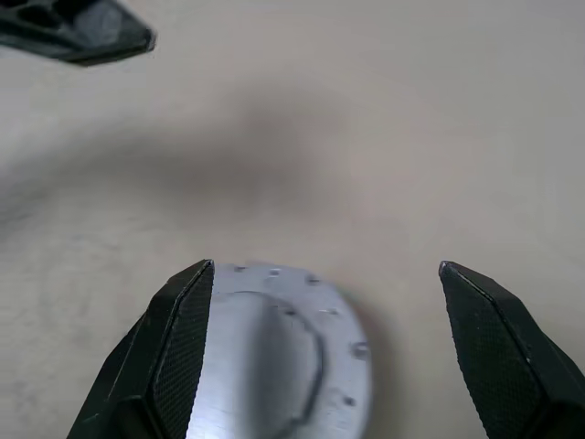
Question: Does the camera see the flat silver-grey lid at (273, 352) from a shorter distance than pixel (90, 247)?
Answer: yep

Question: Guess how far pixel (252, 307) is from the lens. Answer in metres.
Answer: 0.136

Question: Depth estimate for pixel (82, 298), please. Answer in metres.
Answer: 0.181

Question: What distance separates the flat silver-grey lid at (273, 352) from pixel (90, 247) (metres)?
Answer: 0.137

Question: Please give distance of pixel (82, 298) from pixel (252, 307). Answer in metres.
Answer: 0.101

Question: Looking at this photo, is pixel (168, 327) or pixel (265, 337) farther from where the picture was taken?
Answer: pixel (265, 337)

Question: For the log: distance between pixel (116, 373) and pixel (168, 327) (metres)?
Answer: 0.012

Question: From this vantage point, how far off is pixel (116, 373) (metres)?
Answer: 0.064

